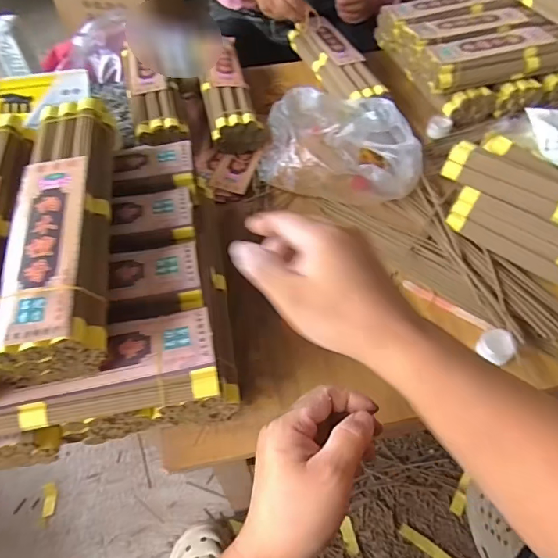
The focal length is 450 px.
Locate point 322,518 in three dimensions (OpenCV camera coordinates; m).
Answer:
(0.027, 0.151, 0.284)

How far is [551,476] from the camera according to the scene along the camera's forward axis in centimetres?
26.6

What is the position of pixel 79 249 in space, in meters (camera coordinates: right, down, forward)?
(-0.167, -0.025, 0.376)

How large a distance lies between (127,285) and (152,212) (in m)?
0.095

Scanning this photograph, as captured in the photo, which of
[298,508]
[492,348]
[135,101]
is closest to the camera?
[298,508]

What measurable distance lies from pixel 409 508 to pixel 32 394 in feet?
2.272

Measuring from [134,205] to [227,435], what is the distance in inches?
10.40

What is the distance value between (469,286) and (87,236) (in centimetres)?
43.4

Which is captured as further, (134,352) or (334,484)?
(134,352)

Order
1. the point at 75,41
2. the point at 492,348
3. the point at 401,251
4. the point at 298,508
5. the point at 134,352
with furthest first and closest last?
the point at 75,41, the point at 401,251, the point at 492,348, the point at 134,352, the point at 298,508

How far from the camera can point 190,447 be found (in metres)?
0.448

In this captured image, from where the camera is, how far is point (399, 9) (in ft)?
2.648

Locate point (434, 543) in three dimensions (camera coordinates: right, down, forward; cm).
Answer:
(26.3, 44.9, 76.3)

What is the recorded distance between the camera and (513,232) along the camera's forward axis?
579mm

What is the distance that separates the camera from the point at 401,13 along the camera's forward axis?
0.801 m

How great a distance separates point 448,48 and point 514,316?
17.57 inches

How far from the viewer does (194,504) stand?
0.821 m

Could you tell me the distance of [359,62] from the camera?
0.814m

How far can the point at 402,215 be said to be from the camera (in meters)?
0.636

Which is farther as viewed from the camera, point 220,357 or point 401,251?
point 401,251

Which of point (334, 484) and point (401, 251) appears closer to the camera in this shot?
point (334, 484)

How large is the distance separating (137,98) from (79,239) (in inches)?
16.94

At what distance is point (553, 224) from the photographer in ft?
1.847
